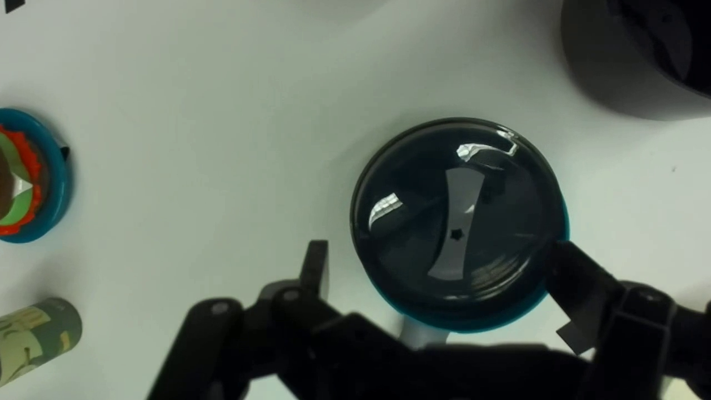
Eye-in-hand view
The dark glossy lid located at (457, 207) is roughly 10.6cm across.
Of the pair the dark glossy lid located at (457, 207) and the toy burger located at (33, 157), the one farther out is the toy burger.
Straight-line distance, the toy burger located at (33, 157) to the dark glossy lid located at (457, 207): 28.3cm.
